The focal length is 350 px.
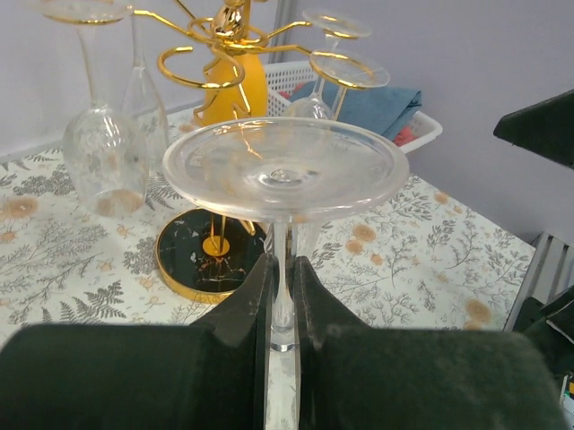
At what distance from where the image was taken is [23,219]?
46.5 cm

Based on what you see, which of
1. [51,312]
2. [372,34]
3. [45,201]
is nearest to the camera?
[51,312]

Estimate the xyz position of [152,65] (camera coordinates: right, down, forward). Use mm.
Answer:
(-264, -299, 670)

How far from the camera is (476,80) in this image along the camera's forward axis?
2.130 feet

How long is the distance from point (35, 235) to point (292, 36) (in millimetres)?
721

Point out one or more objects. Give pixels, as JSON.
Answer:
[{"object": "wine glass", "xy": [285, 170]}]

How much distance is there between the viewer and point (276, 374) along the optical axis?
0.366 meters

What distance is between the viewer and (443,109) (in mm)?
709

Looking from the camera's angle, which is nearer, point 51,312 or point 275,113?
point 51,312

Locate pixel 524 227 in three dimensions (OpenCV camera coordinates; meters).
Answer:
(0.485, 0.015, 0.711)

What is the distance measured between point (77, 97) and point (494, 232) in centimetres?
79.4

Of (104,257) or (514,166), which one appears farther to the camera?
(514,166)

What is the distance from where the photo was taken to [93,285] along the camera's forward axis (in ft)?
1.375

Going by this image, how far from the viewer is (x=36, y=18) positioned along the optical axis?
19.23 inches

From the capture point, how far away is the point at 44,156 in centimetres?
55.9

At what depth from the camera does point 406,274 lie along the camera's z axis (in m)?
0.535

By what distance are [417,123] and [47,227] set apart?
2.199ft

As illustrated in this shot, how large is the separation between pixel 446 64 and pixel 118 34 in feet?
1.970
